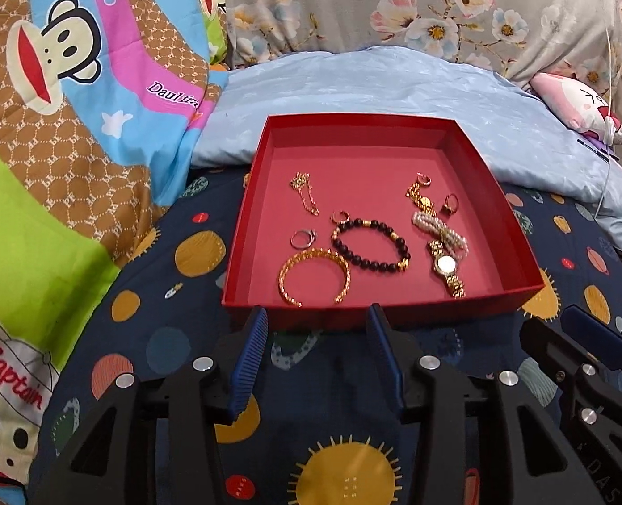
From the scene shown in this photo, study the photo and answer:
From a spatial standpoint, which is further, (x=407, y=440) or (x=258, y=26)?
(x=258, y=26)

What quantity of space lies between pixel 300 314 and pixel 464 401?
12.0 cm

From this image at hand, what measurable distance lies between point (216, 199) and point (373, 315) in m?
0.276

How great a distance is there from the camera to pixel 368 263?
230 millimetres

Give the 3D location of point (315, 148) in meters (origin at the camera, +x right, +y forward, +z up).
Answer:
(0.005, 0.331, 0.131)

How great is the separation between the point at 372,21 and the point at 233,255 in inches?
41.49

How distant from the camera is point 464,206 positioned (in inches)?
10.58

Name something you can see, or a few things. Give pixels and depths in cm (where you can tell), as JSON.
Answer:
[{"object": "gold link chain", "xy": [418, 194]}, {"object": "dark bead bracelet", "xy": [371, 245]}, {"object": "cartoon monkey quilt", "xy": [60, 97]}, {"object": "pearl bracelet", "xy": [440, 229]}, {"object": "thin gold chain", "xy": [304, 193]}, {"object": "gold watch", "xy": [447, 269], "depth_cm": 21.9}]

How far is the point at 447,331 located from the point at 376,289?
0.068m

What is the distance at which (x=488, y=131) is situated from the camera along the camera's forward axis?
407 millimetres

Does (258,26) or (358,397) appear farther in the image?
(258,26)

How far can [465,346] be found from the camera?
178 mm

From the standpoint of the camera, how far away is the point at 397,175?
299 millimetres

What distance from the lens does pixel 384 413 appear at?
15.4 cm

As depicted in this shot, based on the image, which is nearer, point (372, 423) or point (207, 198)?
point (372, 423)

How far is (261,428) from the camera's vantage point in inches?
5.92

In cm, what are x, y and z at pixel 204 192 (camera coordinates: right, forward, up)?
(-14.3, 34.3, 8.0)

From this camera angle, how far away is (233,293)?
0.185m
